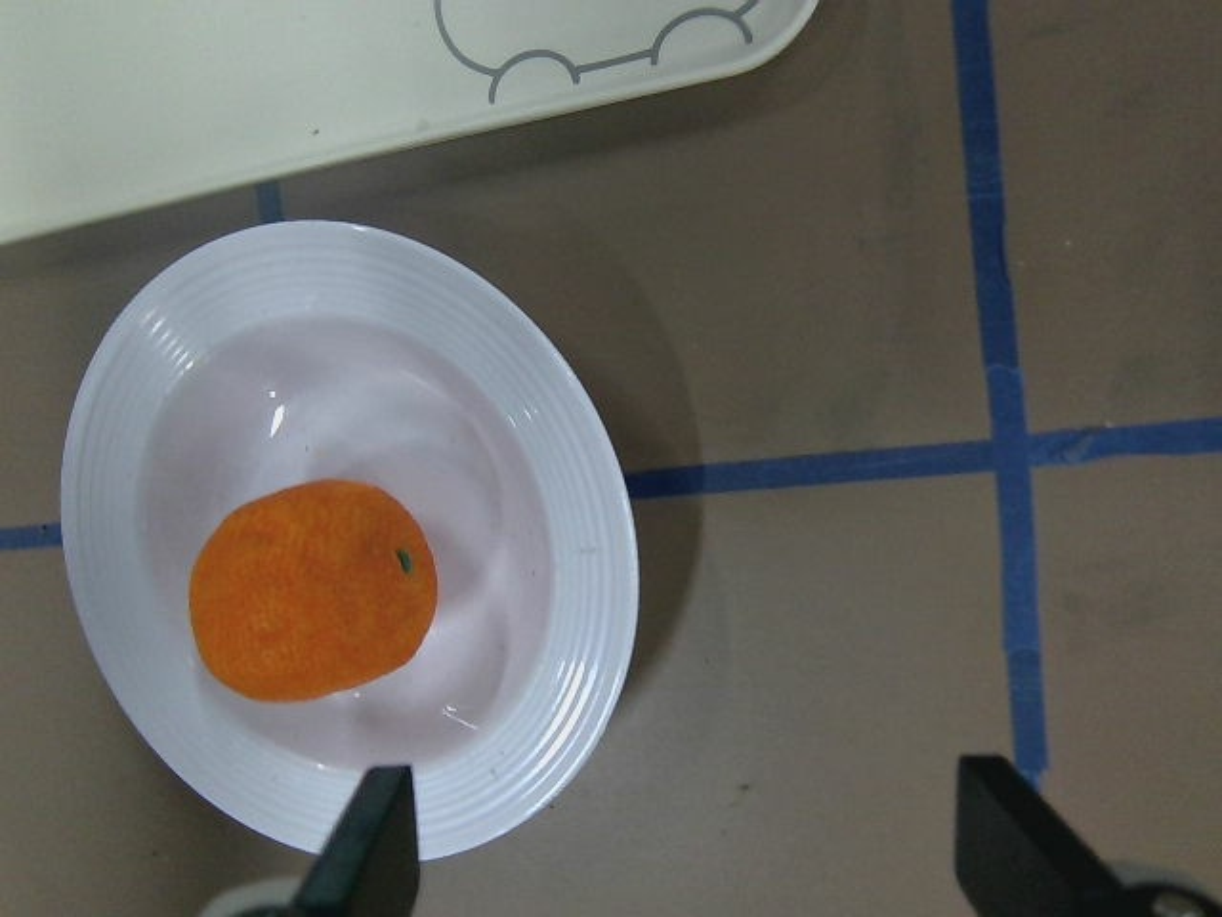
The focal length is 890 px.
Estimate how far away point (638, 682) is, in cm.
31.3
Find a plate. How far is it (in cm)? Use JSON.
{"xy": [298, 352], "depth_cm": 30.8}
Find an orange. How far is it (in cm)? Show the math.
Pixel: (316, 577)
Opposite edges: (191, 623), (432, 556)
Size in the image = sqrt((432 - 191)^2 + (623 - 556)^2) = 250 px
Real size ≈ 7.7 cm
Depth = focal length * real size / size in the image = 890 * 7.7 / 250 = 27.4 cm
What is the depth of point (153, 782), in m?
0.39
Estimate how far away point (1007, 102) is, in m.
0.26
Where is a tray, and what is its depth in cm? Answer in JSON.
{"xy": [155, 104], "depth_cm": 33.0}
